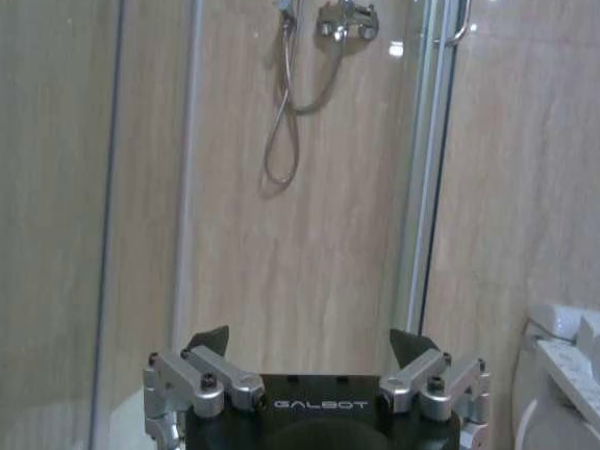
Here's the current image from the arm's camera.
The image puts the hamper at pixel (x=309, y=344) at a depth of 116 cm.
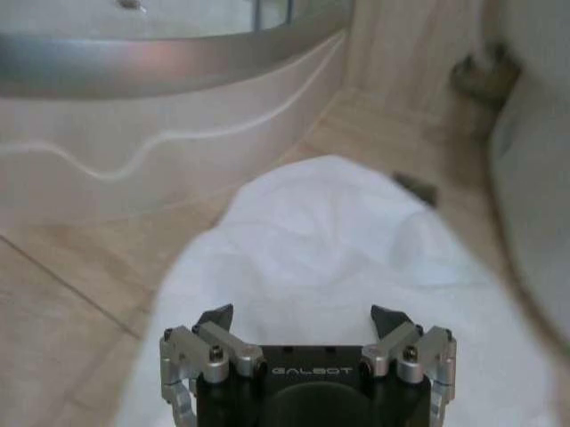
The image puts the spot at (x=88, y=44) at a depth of 33 cm.
